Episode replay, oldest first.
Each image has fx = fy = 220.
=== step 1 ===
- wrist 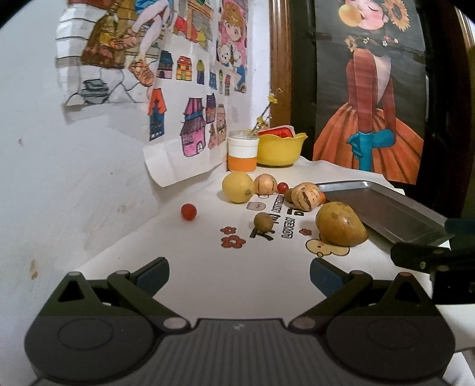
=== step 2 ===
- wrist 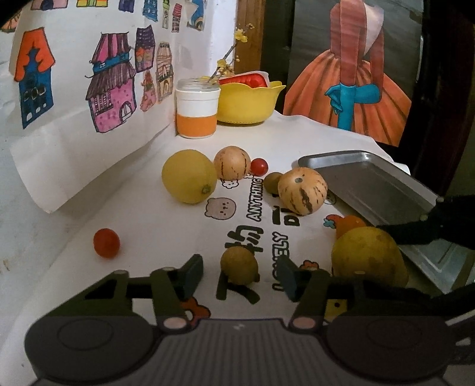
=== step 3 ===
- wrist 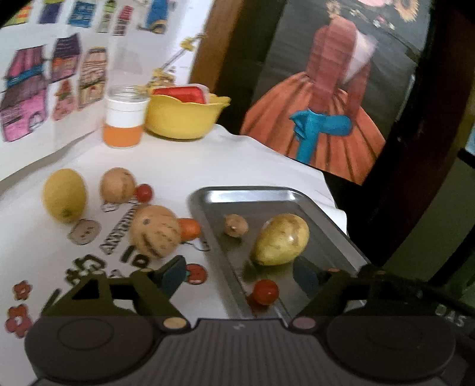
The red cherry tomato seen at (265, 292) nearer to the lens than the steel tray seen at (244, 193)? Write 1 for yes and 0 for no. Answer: 1
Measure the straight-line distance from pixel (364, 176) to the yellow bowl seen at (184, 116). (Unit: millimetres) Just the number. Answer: 829
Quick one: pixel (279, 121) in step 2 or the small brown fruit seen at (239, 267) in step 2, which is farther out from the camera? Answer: pixel (279, 121) in step 2
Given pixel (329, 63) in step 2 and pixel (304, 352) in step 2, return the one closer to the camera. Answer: pixel (304, 352) in step 2
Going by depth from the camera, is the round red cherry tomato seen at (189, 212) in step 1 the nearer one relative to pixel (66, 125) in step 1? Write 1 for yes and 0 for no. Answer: 0
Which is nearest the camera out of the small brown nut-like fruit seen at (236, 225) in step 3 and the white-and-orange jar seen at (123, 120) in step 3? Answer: small brown nut-like fruit
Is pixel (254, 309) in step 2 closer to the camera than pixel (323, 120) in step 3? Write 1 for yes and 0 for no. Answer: 1
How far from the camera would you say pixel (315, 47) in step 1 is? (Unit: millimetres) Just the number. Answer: 774
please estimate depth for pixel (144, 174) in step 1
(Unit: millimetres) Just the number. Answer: 297
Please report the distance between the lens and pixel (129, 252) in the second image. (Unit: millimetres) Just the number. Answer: 170
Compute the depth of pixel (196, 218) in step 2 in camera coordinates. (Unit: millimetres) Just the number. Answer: 217
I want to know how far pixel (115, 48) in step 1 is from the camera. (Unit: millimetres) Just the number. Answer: 185
